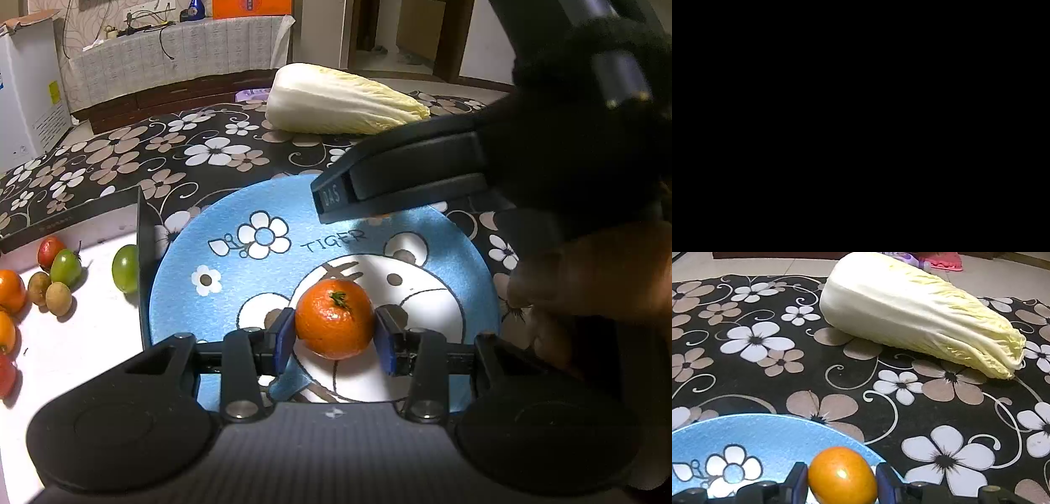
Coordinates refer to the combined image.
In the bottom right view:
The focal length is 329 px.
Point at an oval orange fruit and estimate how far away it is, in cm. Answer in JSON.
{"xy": [841, 489], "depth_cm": 12.8}
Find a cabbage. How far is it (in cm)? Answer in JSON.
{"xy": [918, 317], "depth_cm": 27.7}
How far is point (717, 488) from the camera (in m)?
0.200
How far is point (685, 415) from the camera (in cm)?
25.2
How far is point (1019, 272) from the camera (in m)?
1.746
